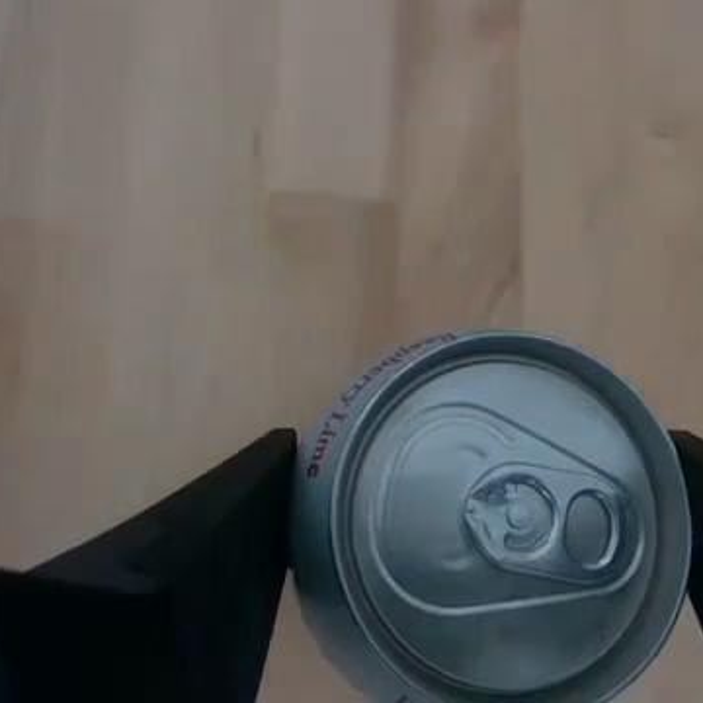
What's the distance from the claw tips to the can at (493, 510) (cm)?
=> 1.9
